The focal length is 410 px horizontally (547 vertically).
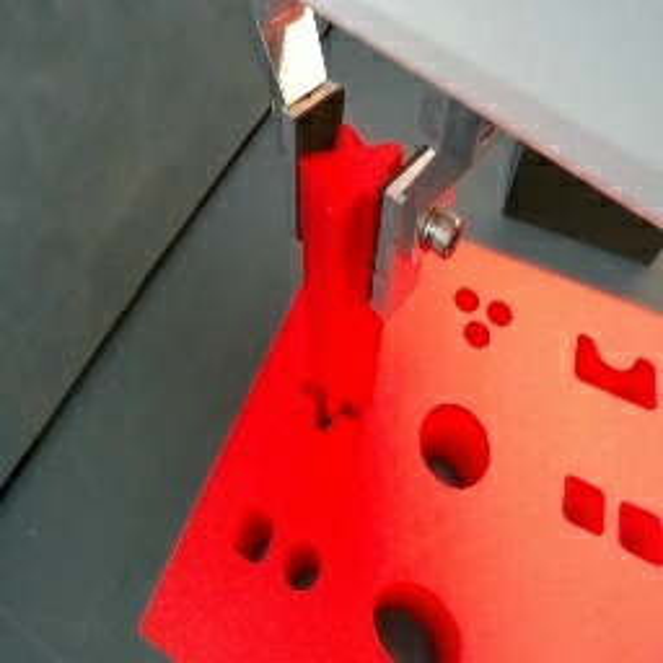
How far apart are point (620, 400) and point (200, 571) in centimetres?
22.0

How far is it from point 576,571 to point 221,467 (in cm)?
16.5

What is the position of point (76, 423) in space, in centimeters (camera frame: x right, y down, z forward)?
(-16.3, 4.4, 26.6)

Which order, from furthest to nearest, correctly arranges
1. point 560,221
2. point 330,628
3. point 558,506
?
point 560,221 → point 558,506 → point 330,628

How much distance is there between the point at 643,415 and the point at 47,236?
1.199ft

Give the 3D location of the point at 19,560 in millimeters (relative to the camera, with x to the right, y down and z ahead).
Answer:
(-172, 96, 228)

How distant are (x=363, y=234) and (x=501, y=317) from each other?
0.487 ft

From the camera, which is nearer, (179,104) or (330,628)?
(330,628)

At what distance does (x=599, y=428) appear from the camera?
20.5 centimetres

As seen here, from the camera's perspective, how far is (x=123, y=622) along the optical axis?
0.696ft

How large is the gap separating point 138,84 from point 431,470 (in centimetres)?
31.1

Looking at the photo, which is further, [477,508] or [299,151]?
[477,508]

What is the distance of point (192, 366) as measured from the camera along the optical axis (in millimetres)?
284

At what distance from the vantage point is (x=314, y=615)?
0.170m

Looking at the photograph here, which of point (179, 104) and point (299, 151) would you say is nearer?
point (299, 151)

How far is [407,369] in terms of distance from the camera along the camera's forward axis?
8.79 inches

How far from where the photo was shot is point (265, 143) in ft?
1.310

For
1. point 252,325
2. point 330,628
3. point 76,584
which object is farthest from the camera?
point 252,325

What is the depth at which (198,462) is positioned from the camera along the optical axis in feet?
0.827

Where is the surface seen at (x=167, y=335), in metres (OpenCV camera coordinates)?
(-0.115, 0.001, 0.297)

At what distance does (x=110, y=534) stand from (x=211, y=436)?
7.0cm

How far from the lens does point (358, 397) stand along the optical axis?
20.0 cm

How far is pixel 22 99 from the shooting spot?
0.266 metres
